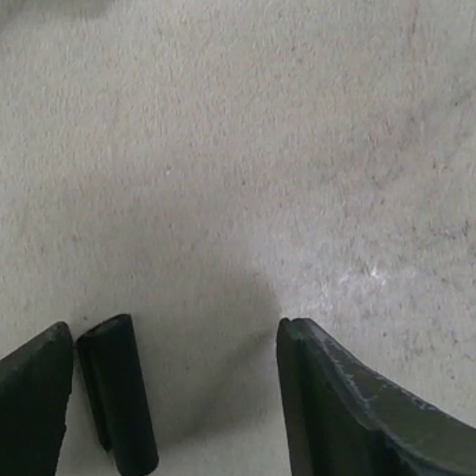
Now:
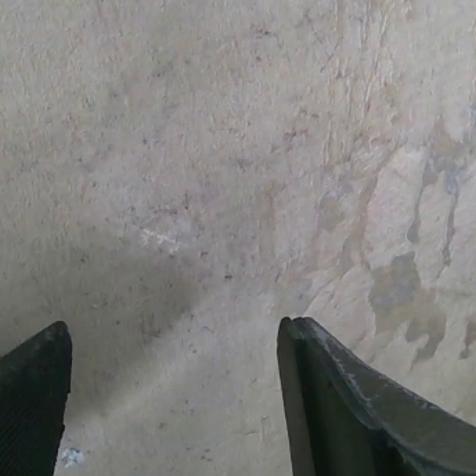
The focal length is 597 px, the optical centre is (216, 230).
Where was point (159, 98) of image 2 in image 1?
[453, 126]
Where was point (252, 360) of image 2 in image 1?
out of view
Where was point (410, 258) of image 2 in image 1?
out of view
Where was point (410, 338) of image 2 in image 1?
out of view
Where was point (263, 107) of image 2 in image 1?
out of view
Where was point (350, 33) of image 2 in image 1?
out of view
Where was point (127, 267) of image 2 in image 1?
[401, 284]
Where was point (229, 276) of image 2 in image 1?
out of view
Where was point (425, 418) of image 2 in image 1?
on the gripper
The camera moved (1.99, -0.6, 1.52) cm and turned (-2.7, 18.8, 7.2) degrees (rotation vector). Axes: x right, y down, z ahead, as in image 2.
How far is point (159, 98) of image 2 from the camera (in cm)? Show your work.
In image 1: (453, 126)
Lens distortion: small
With the camera's turn undone = (453, 126) rotated by (2.7, -18.8, -7.2) degrees = (232, 89)
Shift in x = 232 - 159 = 73 px
Pixels from centre = 232 - 216 = 16 px
Depth = (focal length · move right - pixels from centre · move ahead) / shift = (597 · 1.99 - 16 · 1.52) / 73 = (1188.03 - 24.32) / 73 = 1163.71 / 73 = 15.9 cm
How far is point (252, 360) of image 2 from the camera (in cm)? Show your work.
In image 1: out of view, so can't triangulate
Depth by eye ≈ 18.5 cm
